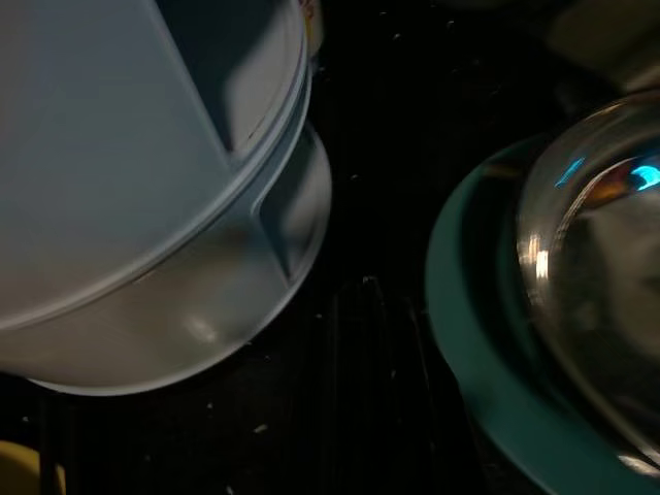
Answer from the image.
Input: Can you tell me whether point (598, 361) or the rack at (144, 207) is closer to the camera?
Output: rack at (144, 207)
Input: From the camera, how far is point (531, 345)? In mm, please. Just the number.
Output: 176
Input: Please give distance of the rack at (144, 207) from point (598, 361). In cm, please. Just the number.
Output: 17.5
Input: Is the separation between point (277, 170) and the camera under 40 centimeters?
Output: yes
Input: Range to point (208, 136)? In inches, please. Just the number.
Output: 5.1
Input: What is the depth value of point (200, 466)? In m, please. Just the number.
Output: 0.204
